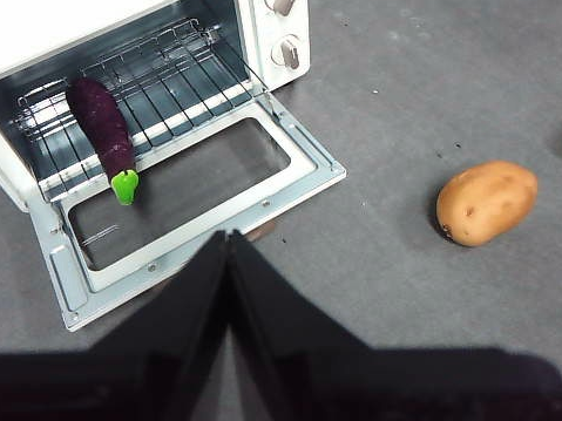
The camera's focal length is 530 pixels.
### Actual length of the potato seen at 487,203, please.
Estimated 9.4 centimetres.

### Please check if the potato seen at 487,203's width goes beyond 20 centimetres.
No.

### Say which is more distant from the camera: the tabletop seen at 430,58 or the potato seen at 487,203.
I'd go with the tabletop.

